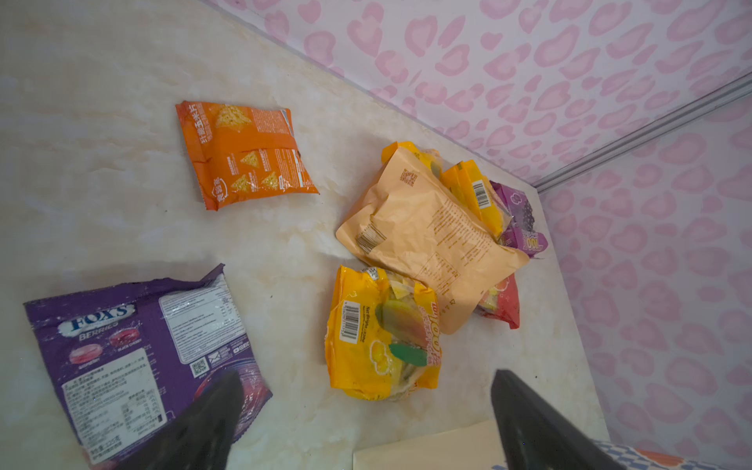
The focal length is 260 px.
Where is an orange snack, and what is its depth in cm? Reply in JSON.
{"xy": [244, 154], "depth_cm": 31.2}
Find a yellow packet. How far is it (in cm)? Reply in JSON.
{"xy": [463, 178], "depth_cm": 46.9}
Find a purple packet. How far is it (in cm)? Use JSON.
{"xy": [521, 237], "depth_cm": 54.2}
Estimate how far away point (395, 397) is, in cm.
31.1
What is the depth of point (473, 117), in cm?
64.1
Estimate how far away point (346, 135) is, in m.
0.46
